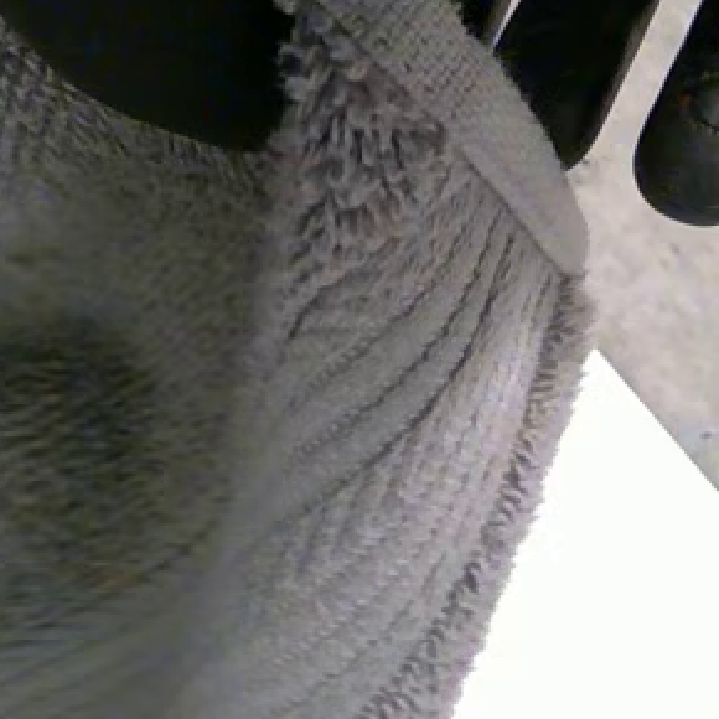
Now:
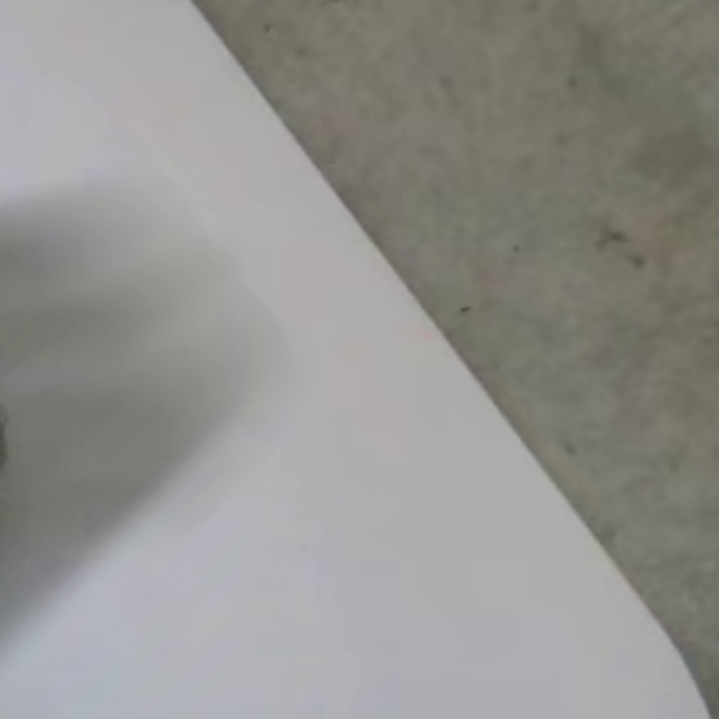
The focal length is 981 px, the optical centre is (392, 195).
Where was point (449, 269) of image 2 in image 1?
[690, 401]
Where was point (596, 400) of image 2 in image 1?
out of view
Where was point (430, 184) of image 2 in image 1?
[668, 331]
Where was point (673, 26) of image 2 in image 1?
out of view
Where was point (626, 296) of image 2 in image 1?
out of view
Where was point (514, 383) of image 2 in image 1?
out of view
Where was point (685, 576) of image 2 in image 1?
out of view
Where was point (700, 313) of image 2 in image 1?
out of view
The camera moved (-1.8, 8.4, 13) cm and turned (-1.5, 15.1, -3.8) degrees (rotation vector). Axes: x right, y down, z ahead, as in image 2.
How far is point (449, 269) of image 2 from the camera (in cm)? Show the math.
Match in image 1: (690, 401)
Lens distortion: small
With the camera's turn undone = (690, 401) rotated by (1.5, -15.1, 3.8) degrees = (410, 376)
Parallax in y = 376 − 269 = 107 px
Pixels from centre = 376 − 195 = 181 px
Depth = (focal length × move down − pixels from centre × move ahead) / parallax = (981 × 8.4 − 181 × 13) / 107 = (8240.4 − 2353) / 107 = 5887.4 / 107 = 55.0 cm
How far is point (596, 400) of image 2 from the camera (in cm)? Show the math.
Match in image 1: out of view, so can't triangulate
Depth by eye ≈ 53.4 cm
